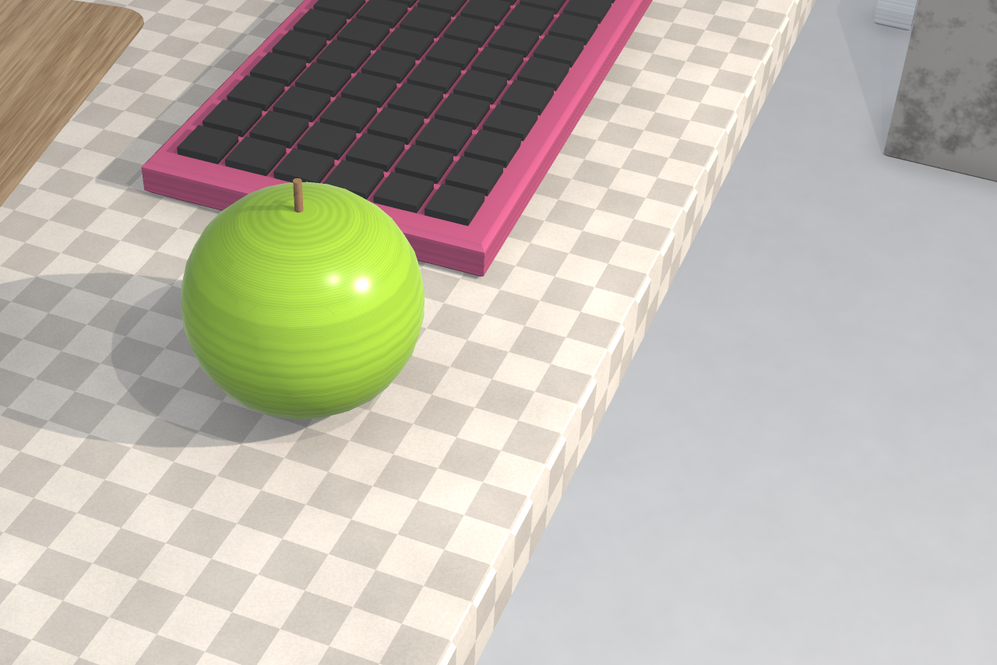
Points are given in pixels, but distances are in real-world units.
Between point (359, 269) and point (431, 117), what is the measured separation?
15.8 centimetres

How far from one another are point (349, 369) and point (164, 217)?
0.470 ft

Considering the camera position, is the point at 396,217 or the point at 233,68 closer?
the point at 396,217

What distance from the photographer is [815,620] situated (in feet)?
4.446

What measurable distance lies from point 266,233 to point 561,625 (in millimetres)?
943

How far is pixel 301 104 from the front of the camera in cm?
58.8

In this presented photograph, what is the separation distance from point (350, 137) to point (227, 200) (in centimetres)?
5.1

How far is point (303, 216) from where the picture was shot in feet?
1.477

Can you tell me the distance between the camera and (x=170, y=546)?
17.38 inches

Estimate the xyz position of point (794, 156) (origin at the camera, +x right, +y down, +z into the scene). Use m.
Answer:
(0.357, -0.212, 1.906)

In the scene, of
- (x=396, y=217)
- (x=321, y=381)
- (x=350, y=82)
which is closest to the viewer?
(x=321, y=381)

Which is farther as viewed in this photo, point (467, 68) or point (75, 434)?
point (467, 68)

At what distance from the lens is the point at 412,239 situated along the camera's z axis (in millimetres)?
538

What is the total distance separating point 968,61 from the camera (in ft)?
5.902

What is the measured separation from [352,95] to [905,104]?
4.544 feet

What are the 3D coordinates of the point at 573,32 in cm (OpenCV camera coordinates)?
(3.0, -12.1, 63.7)

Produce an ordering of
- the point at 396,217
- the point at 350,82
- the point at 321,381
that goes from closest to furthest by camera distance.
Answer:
1. the point at 321,381
2. the point at 396,217
3. the point at 350,82

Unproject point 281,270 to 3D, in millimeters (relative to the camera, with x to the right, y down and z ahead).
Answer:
(-60, -17, 440)

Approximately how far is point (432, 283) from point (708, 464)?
3.263 feet

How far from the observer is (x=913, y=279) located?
172.9cm

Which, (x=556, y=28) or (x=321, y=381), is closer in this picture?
(x=321, y=381)

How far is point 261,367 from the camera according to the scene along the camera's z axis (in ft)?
1.459

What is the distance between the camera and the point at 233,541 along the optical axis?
1.455 feet
